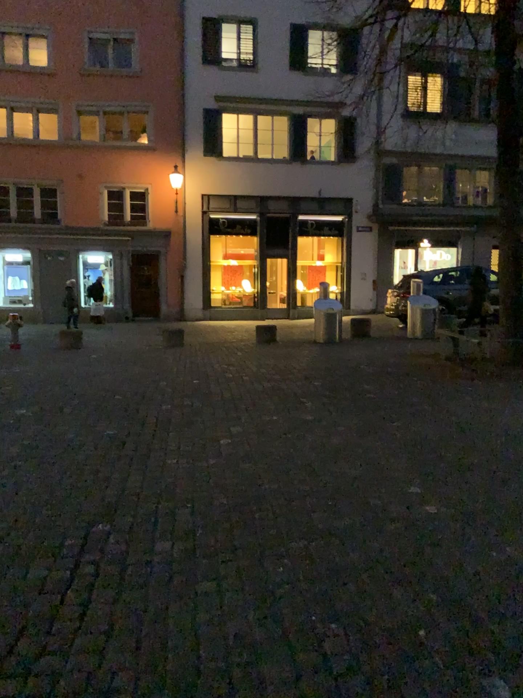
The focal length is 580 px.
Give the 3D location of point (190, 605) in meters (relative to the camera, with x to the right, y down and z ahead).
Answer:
(-0.27, 1.02, 2.24)

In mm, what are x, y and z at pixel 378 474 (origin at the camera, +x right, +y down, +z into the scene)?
(751, 844, 3662)

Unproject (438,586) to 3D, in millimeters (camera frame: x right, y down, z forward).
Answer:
(727, 998, 2354)

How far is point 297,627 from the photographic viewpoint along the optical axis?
2094 millimetres

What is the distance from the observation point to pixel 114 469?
3793 mm

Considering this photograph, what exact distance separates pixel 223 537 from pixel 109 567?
0.56m

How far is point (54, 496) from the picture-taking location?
3.33 m

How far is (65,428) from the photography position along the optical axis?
472 cm

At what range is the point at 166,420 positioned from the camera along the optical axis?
497 cm

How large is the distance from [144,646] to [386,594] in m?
0.95

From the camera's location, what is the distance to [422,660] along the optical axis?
192cm

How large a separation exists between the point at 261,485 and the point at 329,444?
3.19 feet

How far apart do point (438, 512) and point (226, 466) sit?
141 cm

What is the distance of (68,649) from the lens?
1.98m

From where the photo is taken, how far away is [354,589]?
233 centimetres

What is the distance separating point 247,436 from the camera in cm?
453

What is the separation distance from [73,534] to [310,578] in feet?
3.99
